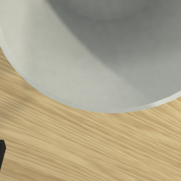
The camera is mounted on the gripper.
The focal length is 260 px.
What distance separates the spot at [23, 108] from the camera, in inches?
10.3 in
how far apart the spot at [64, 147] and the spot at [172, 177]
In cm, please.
14.9 cm
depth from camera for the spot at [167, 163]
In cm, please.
32.1 cm
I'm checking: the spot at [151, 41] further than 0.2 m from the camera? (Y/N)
N
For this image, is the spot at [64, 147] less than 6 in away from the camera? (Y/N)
N
